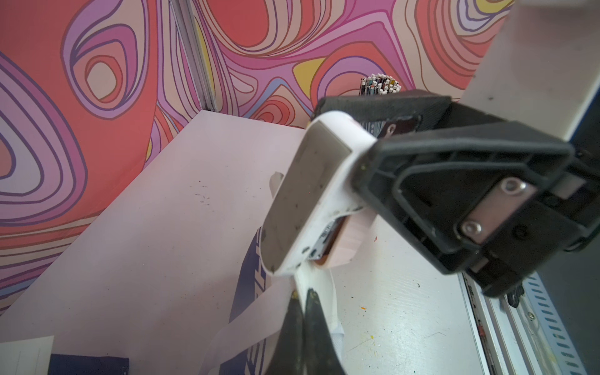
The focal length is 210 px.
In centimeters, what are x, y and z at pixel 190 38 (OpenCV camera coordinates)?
(-30.3, -37.4, 57.3)

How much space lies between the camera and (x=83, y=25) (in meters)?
0.361

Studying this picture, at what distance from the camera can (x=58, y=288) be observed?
33.6 cm

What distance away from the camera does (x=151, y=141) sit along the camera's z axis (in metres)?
0.530

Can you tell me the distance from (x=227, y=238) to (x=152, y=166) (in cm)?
28.2

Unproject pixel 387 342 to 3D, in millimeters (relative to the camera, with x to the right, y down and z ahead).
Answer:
(130, 224, 318)

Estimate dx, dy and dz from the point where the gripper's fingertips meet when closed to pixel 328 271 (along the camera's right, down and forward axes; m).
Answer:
(0.015, -0.006, 0.019)

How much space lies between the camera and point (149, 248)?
0.386 metres

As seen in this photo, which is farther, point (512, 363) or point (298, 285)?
point (512, 363)

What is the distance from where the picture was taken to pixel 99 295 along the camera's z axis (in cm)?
33.4

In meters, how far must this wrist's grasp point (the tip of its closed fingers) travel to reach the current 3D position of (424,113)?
0.109

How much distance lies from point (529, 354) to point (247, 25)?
0.819m

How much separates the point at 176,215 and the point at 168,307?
0.546 feet

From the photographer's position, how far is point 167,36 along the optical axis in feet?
1.717

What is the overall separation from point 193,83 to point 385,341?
0.757 m

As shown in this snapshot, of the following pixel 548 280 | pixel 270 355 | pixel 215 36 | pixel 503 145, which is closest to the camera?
pixel 503 145

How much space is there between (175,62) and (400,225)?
2.266ft

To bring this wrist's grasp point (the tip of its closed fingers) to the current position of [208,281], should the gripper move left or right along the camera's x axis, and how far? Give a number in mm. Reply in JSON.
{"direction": "left", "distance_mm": 158}

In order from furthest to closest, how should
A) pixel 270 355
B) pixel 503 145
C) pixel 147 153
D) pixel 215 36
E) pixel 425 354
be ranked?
1. pixel 215 36
2. pixel 147 153
3. pixel 425 354
4. pixel 270 355
5. pixel 503 145

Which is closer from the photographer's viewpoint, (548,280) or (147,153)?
(548,280)

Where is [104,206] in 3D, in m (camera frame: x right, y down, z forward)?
(-0.417, 0.043, 0.445)

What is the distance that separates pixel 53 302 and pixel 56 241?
0.107 metres

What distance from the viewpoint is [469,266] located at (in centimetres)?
10.7

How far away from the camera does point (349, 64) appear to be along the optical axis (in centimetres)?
54.5

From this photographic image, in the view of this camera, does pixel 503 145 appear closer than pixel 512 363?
Yes

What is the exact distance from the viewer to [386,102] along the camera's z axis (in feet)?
0.316

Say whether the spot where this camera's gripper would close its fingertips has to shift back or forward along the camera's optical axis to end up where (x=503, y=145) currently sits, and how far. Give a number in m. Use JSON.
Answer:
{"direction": "back", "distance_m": 0.025}
